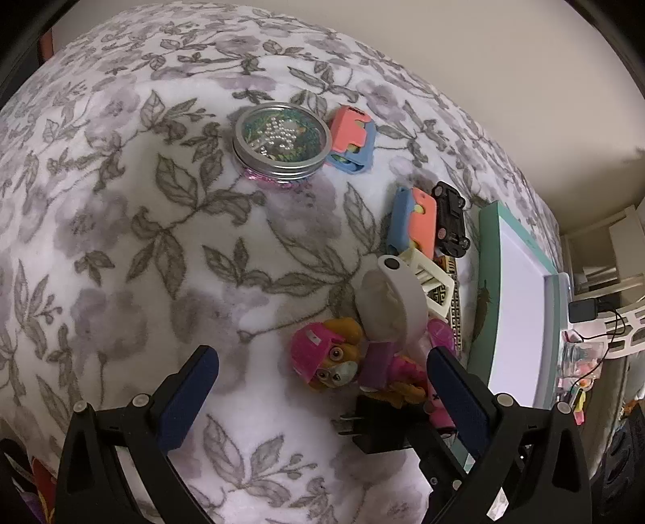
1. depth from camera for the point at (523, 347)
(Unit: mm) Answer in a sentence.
The depth of the point at (523, 347) is 239 mm.
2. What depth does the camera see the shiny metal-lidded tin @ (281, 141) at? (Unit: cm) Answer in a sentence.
The shiny metal-lidded tin @ (281, 141) has a depth from the camera of 14.8 cm.
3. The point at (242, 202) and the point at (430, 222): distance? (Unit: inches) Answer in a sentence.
A straight line from the point at (242, 202) to the point at (430, 222) would be 5.8 in long.
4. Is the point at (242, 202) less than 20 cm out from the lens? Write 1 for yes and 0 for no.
1
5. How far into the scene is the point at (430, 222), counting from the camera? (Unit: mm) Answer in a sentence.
Measured from the camera, the point at (430, 222) is 189 mm away.
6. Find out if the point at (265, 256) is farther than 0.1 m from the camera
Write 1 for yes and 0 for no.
1
